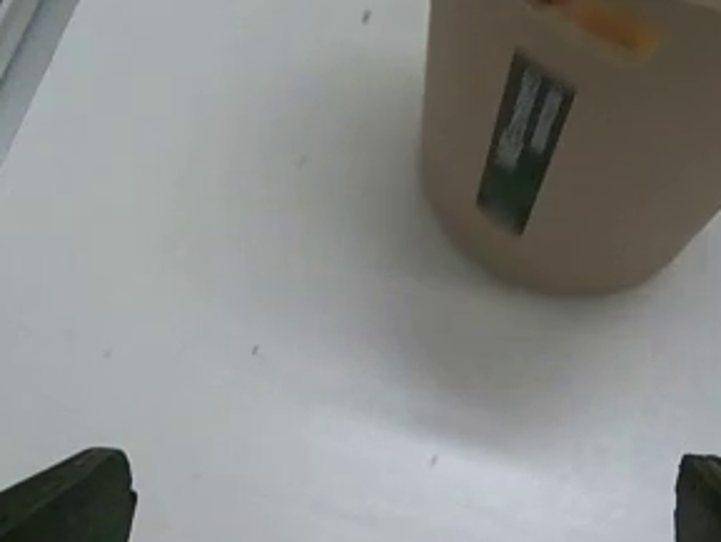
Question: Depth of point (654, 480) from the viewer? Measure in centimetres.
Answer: 46.8 centimetres

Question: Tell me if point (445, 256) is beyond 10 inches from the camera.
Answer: yep

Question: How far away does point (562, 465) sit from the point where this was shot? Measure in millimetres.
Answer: 469 millimetres

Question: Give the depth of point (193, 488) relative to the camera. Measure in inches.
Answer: 18.0 inches

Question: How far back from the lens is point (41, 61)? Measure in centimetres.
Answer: 57.2 centimetres

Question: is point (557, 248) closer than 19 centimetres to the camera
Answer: nope

